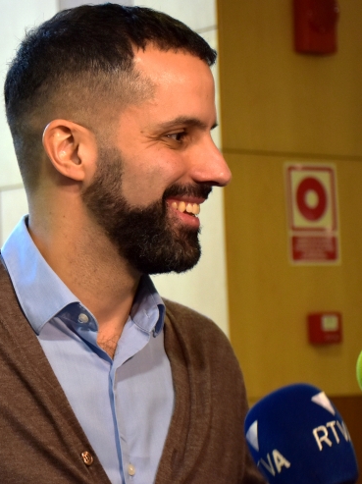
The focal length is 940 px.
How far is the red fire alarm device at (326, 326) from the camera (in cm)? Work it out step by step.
Edges: (307, 328), (341, 328)
Actual size ≈ 12.0 cm
Size in pixels = 341 - 307 = 34 px
Depth = focal length × actual size / size in pixels = 940 × 12.0 / 34 = 331.8 cm
